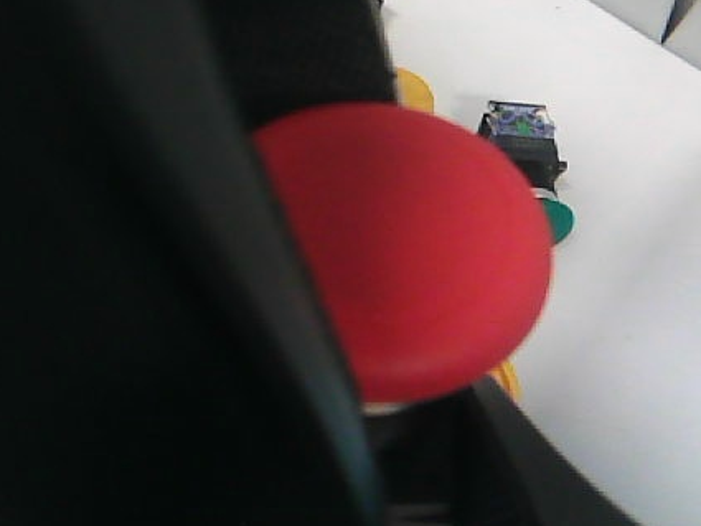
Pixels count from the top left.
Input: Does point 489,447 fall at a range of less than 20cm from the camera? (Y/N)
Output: Y
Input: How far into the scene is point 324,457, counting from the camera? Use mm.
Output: 69
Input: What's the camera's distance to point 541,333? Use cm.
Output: 40.0
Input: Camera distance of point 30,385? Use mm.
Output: 62
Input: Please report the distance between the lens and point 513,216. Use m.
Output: 0.075
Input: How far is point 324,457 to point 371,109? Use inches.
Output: 1.4
